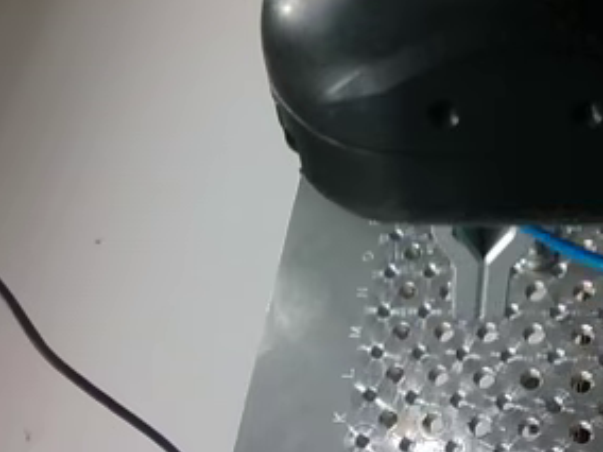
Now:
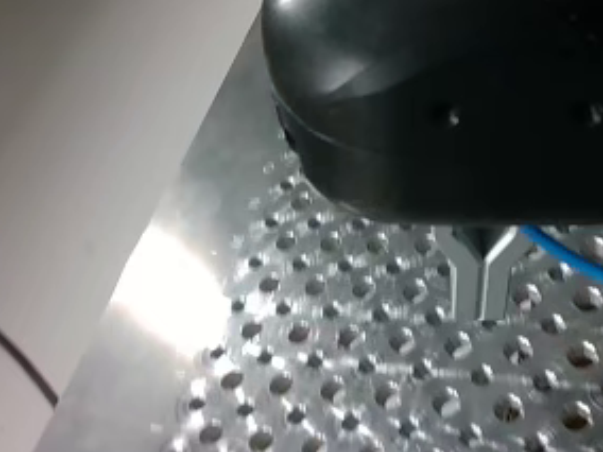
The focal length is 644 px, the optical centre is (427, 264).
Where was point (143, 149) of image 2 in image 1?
[240, 235]
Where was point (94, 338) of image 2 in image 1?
[241, 430]
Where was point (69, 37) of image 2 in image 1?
[130, 107]
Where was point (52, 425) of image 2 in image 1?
out of view
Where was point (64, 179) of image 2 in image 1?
[169, 267]
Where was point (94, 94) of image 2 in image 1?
[175, 174]
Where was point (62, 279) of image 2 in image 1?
[194, 370]
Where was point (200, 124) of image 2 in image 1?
[291, 208]
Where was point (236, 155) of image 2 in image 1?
[335, 243]
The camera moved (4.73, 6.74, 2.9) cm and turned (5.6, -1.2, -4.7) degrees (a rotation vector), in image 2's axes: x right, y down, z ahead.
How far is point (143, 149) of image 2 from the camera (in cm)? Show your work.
Same point in image 1: (240, 235)
Lens distortion: small
Corrected for the turn = (240, 235) rotated by (-5.6, 1.2, 4.7) degrees = (255, 283)
Disparity in y = 283 - 149 = 134 px
Pixels from centre = 283 - 264 = 19 px
Depth = (focal length * move down - pixels from centre * move ahead) / disparity = (644 * 6.74 - 19 * 2.9) / 134 = (4340.56 - 55.1) / 134 = 4285.46 / 134 = 32.0 cm
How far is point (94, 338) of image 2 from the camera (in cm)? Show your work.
Same point in image 1: (241, 430)
Lens distortion: small
Corrected for the turn = (241, 430) rotated by (-5.6, 1.2, 4.7) degrees = (234, 482)
Disparity in y = 482 - 338 = 144 px
Pixels from centre = 482 - 264 = 218 px
Depth = (focal length * move down - pixels from centre * move ahead) / disparity = (644 * 6.74 - 218 * 2.9) / 144 = (4340.56 - 632.2) / 144 = 3708.36 / 144 = 25.8 cm
